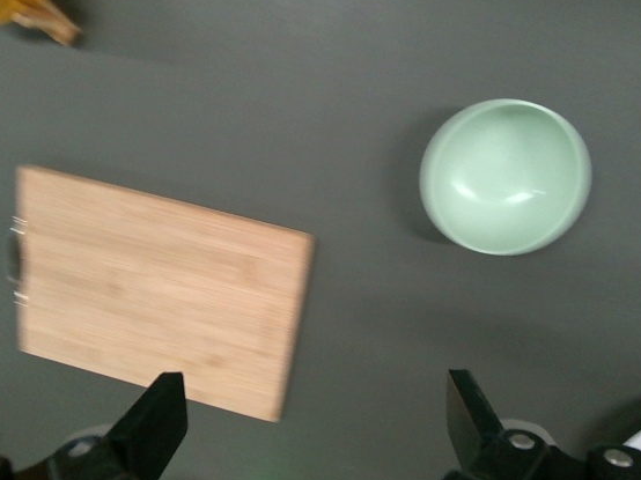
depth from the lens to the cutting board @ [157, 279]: 503 millimetres
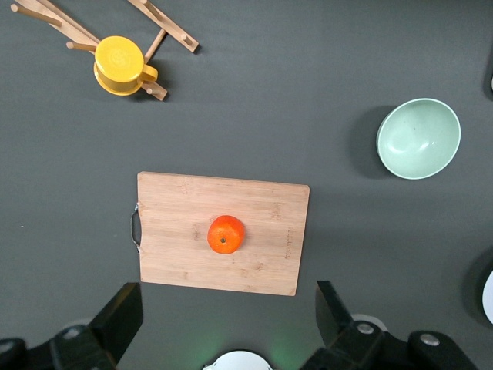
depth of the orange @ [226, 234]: 534 millimetres
